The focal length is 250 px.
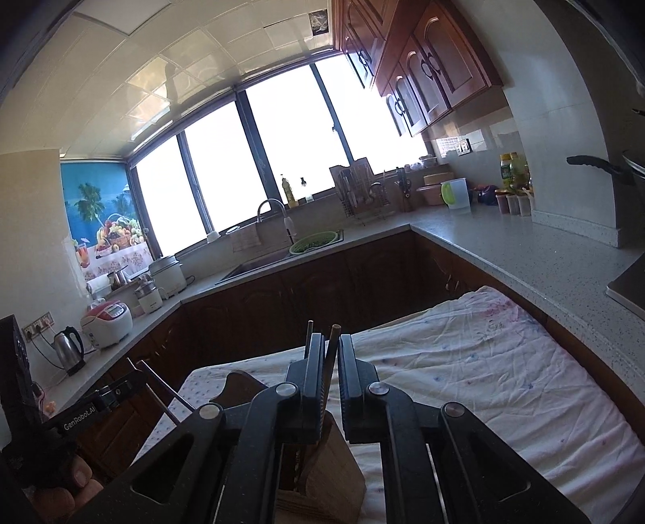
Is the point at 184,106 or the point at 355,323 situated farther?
the point at 184,106

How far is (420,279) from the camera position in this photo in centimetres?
124.4

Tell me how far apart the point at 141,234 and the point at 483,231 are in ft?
8.561

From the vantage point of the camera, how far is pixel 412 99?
105.6 centimetres

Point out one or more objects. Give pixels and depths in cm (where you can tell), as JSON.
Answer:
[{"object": "kettle", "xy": [69, 347]}, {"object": "metal chopstick", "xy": [308, 334]}, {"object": "holder", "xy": [330, 475], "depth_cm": 14.3}, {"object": "wooden chopstick", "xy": [332, 342]}]

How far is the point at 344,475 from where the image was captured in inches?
6.29

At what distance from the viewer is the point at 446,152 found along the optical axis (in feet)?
4.953

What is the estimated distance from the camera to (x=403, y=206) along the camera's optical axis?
1518 millimetres

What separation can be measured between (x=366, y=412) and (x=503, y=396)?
294 mm

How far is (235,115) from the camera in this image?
1.686 meters

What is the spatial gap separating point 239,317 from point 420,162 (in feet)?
5.330

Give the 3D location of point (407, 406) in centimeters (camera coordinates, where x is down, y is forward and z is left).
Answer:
(4.0, 6.7, -2.5)

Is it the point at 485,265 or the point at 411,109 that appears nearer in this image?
the point at 485,265

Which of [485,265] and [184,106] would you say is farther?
[184,106]

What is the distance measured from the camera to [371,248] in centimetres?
122.2

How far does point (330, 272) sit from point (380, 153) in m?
1.117

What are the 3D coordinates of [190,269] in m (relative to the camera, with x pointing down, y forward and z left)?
(-0.062, 1.916, 1.180)

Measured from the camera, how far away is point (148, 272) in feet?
5.795
